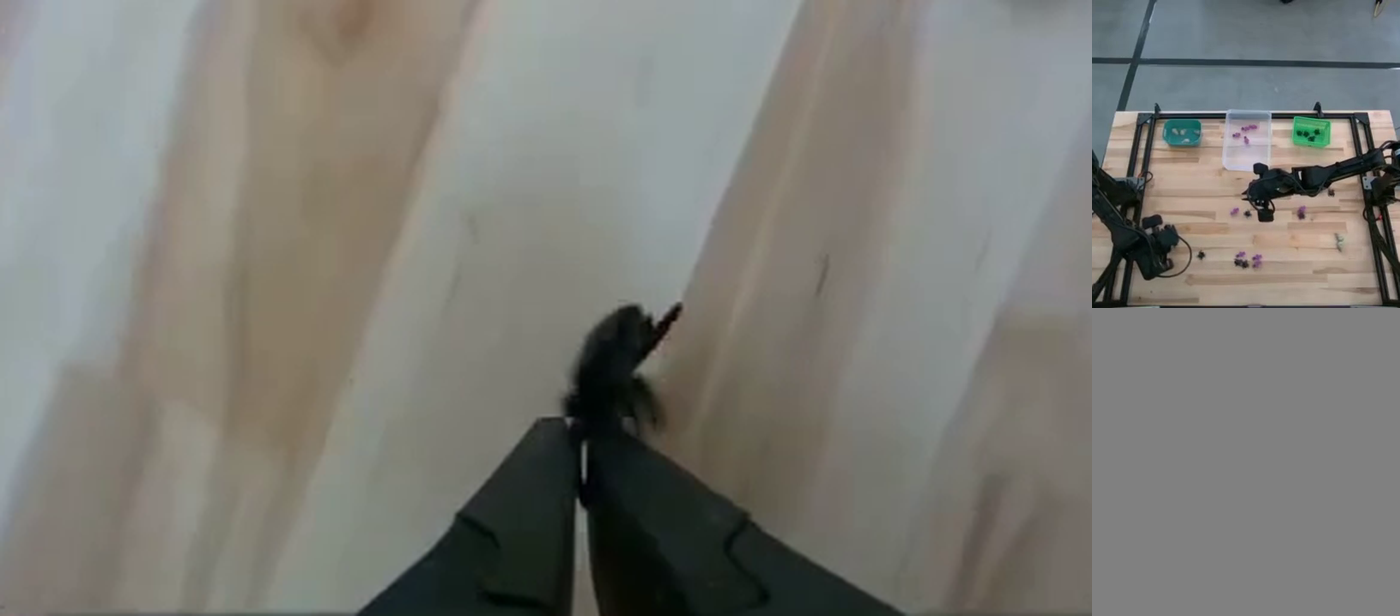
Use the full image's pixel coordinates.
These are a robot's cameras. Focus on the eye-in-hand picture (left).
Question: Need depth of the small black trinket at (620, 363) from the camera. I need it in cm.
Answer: 12 centimeters

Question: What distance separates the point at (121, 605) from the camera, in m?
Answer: 0.12 meters

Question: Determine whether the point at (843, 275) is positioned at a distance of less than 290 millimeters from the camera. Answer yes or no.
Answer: yes

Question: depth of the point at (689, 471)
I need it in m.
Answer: 0.12 meters

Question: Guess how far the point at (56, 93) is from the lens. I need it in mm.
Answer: 117 millimeters

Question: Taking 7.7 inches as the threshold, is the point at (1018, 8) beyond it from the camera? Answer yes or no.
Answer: no

